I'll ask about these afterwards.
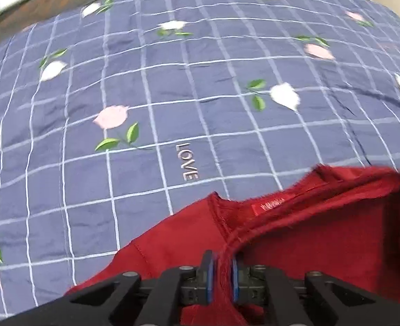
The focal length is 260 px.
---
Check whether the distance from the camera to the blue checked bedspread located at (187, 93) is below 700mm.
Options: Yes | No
Yes
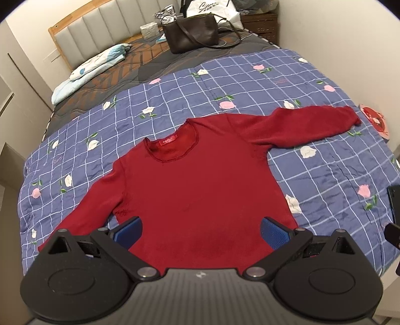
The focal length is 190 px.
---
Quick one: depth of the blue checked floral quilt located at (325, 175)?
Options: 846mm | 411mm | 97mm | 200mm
411mm
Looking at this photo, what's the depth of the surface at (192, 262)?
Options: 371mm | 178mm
371mm
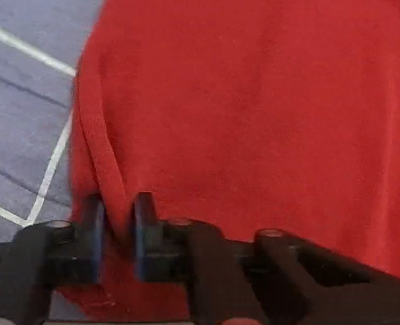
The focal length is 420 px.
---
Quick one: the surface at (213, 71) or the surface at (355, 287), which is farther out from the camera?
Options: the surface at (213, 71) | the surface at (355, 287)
the surface at (213, 71)
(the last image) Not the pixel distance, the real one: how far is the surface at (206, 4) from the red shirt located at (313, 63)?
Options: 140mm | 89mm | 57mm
57mm
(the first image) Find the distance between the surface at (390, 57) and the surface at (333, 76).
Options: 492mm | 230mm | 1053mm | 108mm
230mm
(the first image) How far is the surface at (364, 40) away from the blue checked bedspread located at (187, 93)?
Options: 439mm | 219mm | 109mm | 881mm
439mm
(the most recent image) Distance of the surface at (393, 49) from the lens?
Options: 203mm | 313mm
203mm
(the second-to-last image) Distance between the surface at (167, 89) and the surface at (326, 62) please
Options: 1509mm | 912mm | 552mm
1509mm
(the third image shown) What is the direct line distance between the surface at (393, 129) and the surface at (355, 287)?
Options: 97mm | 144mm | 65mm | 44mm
144mm
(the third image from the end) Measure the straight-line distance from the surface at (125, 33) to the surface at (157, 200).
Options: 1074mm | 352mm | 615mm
352mm
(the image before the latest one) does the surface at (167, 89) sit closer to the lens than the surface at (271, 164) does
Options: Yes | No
No
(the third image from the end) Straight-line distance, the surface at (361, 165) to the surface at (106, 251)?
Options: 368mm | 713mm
368mm
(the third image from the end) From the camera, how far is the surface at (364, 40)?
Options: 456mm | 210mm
456mm
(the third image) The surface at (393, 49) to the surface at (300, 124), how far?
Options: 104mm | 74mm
74mm
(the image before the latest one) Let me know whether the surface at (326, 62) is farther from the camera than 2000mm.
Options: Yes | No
No
